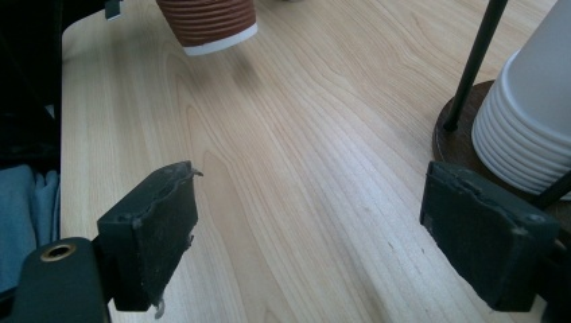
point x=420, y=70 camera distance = 235 mm.
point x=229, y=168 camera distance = 221 mm.
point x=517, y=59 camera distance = 141 mm.
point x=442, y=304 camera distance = 150 mm.
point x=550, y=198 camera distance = 141 mm.
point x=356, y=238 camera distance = 177 mm.
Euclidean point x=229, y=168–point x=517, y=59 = 183 mm.
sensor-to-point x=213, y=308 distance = 171 mm.
